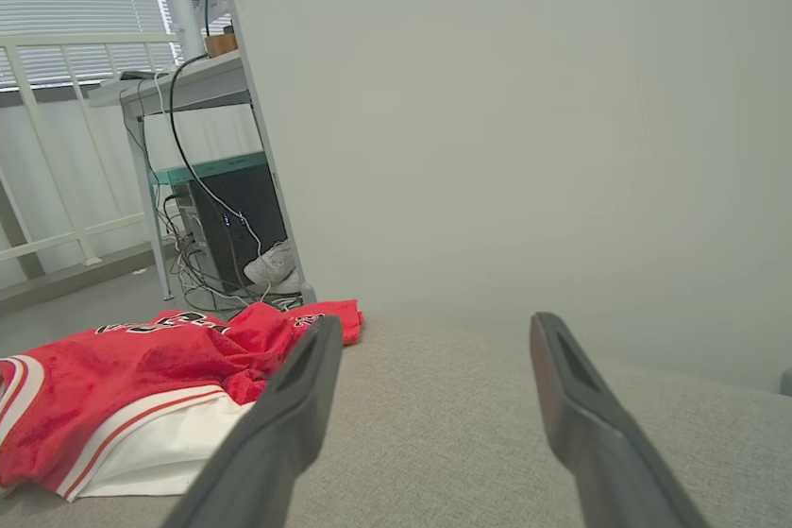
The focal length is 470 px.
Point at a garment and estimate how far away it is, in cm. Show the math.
Location: (79, 406)
Edge pixels: (143, 324), (158, 493)
Span in the image = sqrt((158 - 143)^2 + (493 - 324)^2) = 170 px
True span: about 13.2 cm
Depth = focal length * true span / span in the image = 470 * 13.2 / 170 = 36.5 cm
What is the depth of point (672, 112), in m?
0.538
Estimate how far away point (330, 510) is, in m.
0.278
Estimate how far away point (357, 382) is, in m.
0.416
